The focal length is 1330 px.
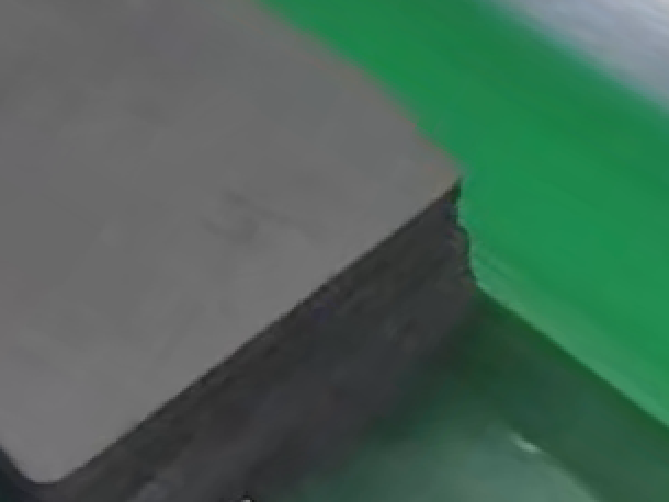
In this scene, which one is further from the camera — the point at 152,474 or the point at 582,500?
the point at 582,500

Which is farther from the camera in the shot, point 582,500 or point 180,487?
point 582,500

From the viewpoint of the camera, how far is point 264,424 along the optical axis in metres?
0.399

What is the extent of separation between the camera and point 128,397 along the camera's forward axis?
34.7 centimetres

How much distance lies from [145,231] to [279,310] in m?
0.055

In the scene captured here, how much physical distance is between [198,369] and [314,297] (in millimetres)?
40

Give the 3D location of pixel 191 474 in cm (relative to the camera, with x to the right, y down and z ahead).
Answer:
(-4.2, 6.5, 38.9)

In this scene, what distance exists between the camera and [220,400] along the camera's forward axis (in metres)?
0.372

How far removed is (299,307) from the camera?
1.214 ft

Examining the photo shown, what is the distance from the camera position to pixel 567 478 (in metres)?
0.446

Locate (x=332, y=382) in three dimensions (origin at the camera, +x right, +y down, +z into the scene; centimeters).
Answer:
(-0.1, 4.0, 41.2)

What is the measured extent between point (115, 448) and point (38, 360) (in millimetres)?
33

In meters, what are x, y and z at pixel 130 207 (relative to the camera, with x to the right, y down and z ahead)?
(-0.062, -0.013, 0.403)

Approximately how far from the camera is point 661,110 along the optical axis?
2.078 ft

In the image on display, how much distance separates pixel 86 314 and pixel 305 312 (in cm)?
6.2

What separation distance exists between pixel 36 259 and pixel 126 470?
71mm

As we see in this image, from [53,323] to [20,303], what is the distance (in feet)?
0.043

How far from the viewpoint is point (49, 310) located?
0.373 m

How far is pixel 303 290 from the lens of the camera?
37.0 cm

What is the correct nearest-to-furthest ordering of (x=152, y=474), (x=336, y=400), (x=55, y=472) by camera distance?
(x=55, y=472), (x=152, y=474), (x=336, y=400)

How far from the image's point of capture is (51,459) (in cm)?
33.5

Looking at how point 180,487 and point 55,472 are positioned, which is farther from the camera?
point 180,487

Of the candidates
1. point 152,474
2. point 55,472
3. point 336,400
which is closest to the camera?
point 55,472
